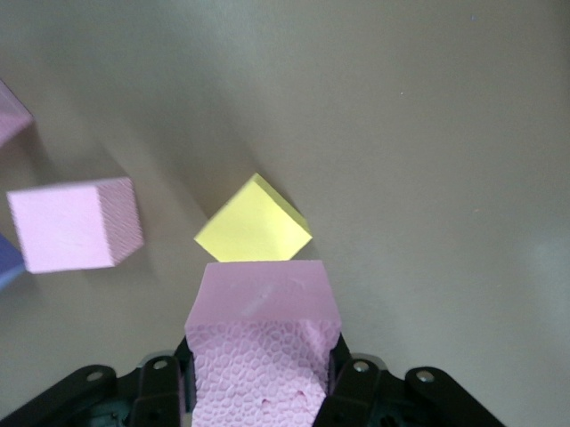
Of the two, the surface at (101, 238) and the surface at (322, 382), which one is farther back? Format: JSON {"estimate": "surface at (101, 238)"}
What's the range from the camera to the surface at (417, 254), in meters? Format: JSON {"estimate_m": 0.326}
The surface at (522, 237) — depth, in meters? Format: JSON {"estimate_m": 0.327}
